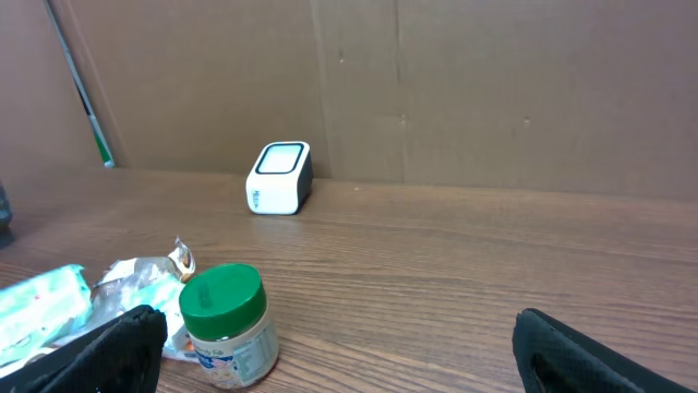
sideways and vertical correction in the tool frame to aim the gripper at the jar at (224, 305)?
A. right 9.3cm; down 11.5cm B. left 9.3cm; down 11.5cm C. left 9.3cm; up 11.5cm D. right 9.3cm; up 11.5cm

B

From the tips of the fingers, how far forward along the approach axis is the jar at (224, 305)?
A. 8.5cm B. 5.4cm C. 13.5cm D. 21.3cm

C

